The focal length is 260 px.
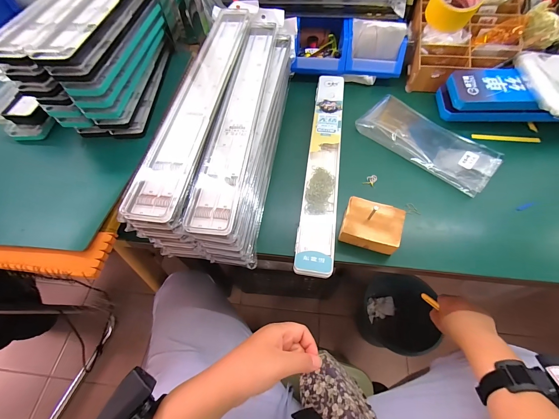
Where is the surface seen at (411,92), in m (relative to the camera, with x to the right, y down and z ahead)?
(0.297, -0.264, 0.595)

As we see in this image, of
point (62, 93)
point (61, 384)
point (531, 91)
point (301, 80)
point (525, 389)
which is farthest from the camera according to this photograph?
point (61, 384)

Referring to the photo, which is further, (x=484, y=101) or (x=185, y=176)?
(x=484, y=101)

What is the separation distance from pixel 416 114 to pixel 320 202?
312 millimetres

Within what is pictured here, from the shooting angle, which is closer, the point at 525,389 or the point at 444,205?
the point at 525,389

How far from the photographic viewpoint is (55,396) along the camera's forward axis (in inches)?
40.60

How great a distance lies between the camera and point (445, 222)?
428mm

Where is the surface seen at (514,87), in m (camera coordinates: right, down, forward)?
(0.436, -0.227, 0.491)

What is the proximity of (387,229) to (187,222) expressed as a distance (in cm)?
27.9

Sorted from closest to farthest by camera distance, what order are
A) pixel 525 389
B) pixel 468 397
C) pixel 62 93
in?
pixel 525 389 → pixel 468 397 → pixel 62 93

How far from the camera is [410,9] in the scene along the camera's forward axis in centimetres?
59.7

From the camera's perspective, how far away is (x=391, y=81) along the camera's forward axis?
60.9 centimetres

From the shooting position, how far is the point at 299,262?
0.383 m

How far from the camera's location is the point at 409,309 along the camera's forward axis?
3.091ft

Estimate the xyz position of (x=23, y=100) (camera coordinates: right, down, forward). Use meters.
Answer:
(-0.455, -0.194, 0.470)

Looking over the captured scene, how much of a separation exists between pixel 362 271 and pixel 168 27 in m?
0.924

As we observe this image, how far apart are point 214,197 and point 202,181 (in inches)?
1.10

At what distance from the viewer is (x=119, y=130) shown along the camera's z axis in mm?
452

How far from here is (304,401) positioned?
1.209ft

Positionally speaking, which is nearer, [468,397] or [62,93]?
[468,397]

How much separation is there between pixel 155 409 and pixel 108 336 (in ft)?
3.155

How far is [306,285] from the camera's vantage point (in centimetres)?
93.9

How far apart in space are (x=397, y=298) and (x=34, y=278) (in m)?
1.424
